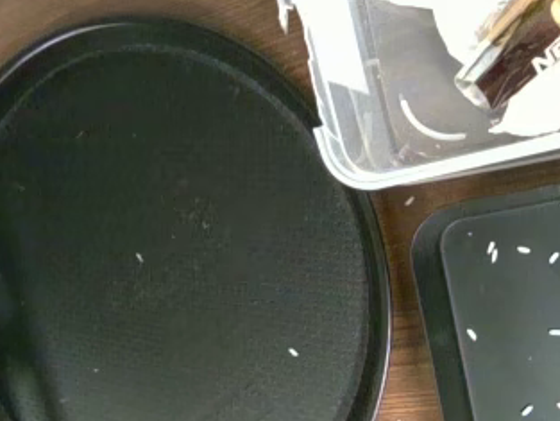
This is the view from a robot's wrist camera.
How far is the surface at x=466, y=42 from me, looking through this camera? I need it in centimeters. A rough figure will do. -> 28 cm
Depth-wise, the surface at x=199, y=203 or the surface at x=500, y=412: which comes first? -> the surface at x=500, y=412
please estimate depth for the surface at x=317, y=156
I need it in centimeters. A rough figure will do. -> 34 cm
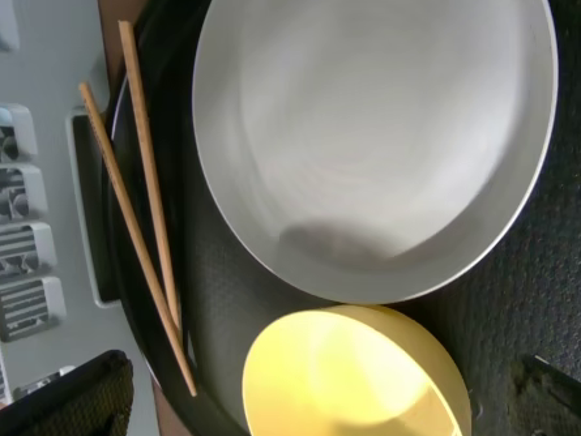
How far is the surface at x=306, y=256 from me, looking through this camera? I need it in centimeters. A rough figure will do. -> 24 cm
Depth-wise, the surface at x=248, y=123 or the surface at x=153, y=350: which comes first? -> the surface at x=248, y=123
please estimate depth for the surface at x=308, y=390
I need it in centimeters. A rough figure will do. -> 25 cm
